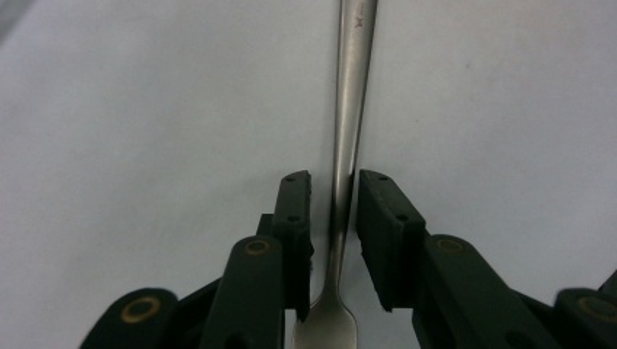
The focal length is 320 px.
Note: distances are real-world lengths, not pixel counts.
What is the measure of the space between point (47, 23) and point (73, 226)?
0.071 m

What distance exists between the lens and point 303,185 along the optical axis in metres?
0.086

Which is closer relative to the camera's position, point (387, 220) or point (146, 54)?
point (387, 220)

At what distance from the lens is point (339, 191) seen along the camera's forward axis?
0.095 m

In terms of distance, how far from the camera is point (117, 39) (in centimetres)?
10.9

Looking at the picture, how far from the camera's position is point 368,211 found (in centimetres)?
8.5

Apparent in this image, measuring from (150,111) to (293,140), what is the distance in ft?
0.167

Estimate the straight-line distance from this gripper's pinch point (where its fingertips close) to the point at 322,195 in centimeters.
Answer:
1.8

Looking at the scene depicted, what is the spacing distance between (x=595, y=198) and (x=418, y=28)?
0.088 metres

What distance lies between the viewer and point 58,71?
0.109 meters

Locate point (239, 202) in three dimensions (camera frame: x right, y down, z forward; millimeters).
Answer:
(-24, 10, 111)

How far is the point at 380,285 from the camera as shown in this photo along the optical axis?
77 mm

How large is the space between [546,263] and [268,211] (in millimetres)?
102

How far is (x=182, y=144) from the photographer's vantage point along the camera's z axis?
0.363ft

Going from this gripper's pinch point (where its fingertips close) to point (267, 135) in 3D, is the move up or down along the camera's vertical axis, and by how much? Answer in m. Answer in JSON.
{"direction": "up", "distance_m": 0.021}

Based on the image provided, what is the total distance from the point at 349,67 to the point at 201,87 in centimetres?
5.2

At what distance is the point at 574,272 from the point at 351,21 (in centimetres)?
12.0

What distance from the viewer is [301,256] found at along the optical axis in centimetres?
7.0

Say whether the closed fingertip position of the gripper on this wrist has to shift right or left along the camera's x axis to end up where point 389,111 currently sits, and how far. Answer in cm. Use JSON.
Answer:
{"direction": "right", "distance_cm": 1.9}

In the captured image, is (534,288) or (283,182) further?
(534,288)

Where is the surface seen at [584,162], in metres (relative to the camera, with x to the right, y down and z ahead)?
(0.098, -0.005, 0.112)

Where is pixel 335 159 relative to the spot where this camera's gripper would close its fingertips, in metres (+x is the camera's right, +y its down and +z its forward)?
(0.000, -0.013, -0.006)

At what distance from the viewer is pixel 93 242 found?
11.1cm

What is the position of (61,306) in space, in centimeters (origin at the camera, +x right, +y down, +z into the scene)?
(-8.8, 4.7, 11.1)

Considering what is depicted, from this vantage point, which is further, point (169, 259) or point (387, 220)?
point (169, 259)
